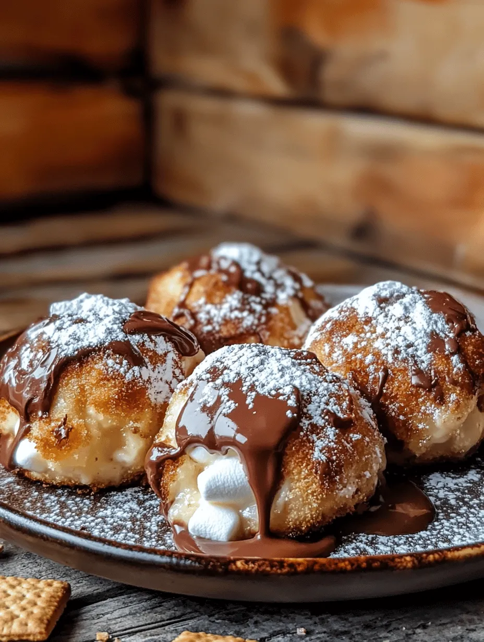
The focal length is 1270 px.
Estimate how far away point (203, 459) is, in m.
0.348
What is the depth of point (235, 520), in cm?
34.2
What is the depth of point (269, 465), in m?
0.341
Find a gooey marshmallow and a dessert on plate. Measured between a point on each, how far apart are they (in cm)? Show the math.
Gooey marshmallow: at (221, 498), depth ≈ 34.2 cm
Dessert on plate: at (263, 451), depth ≈ 34.0 cm
Offset in the image plane ≈ 1.7 cm
Depth offset = 34.2 - 34.0 = 0.2 cm
Straight-line distance = sqrt(offset in the image plane^2 + depth offset^2) = sqrt(1.7^2 + 0.2^2) = 1.7 cm
